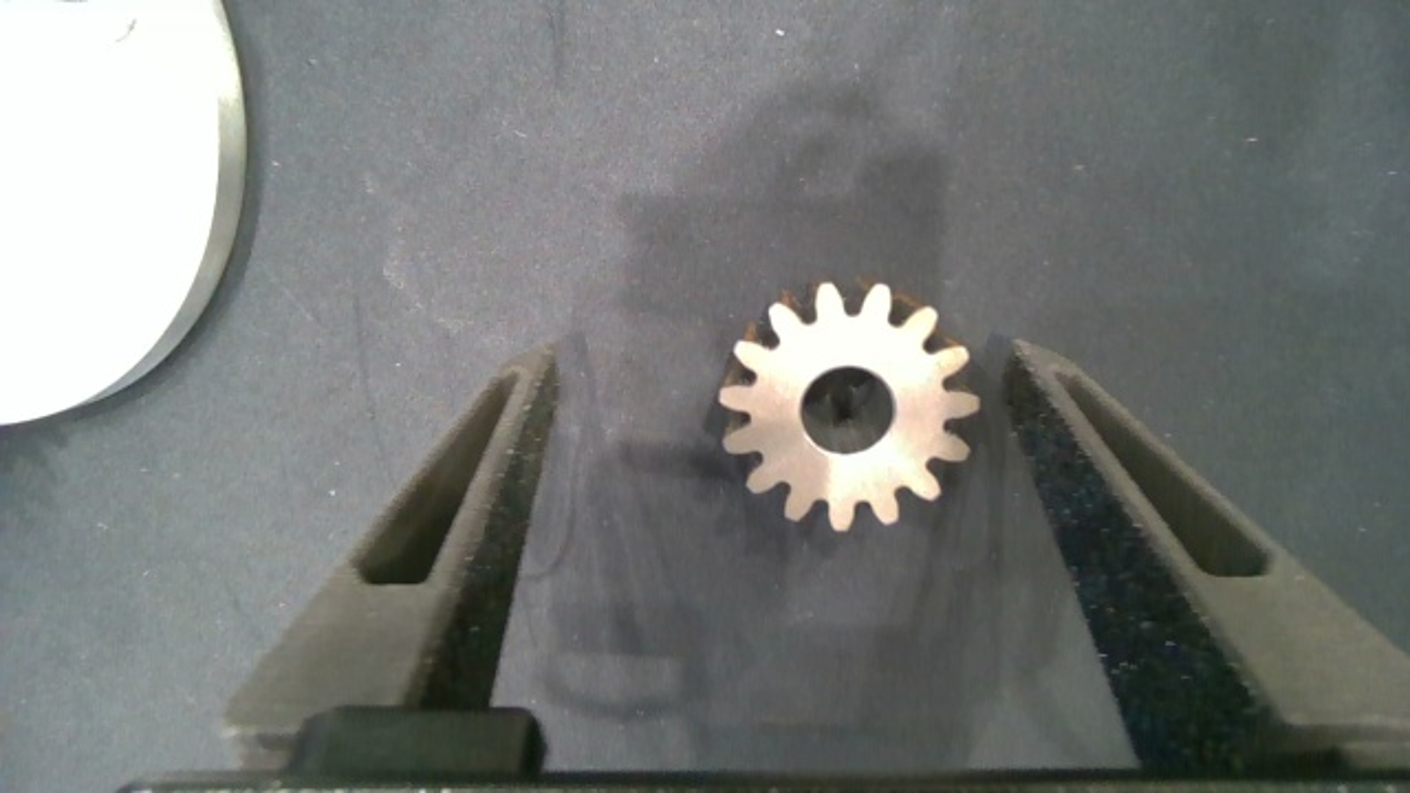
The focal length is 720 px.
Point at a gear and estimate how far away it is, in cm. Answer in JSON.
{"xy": [849, 406], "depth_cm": 13.9}
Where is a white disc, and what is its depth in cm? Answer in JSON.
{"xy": [120, 73], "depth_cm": 13.3}
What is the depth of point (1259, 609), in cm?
7.2
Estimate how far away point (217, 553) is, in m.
0.164
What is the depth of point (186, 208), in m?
0.138
